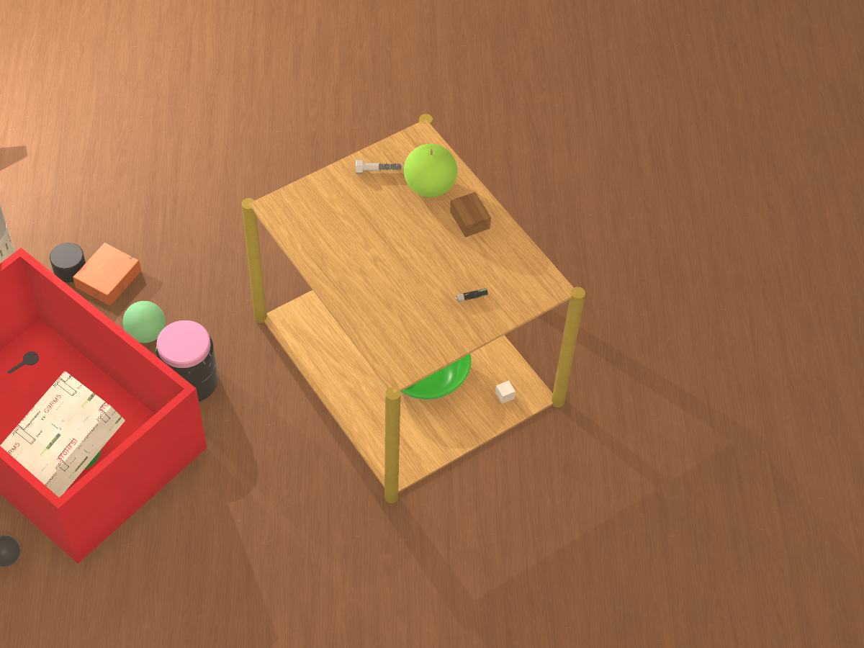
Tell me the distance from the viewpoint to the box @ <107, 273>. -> 8.2 ft
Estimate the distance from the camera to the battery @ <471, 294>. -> 7.1 ft
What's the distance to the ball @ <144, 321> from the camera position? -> 7.9 ft
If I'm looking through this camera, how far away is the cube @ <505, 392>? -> 7.8 ft
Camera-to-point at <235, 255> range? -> 8.4 ft
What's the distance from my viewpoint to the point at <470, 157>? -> 8.8 ft
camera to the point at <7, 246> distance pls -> 7.9 ft
